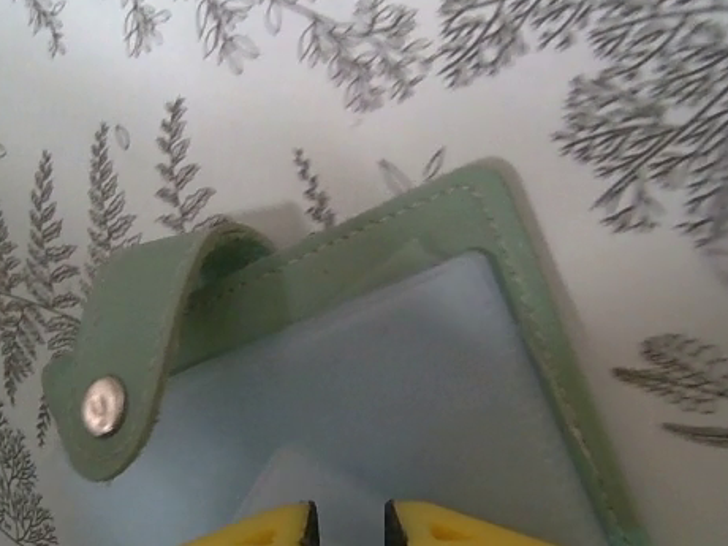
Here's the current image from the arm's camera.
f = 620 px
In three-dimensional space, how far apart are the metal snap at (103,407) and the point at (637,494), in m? Somewhere around 0.087 m.
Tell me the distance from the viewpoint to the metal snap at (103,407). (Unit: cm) It's 10.3 cm away.
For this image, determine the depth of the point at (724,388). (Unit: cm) 8.6 cm, roughly.
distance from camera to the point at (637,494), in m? I'd estimate 0.092 m.
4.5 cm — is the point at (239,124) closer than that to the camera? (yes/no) No.
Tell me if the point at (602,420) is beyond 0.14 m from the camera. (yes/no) No.
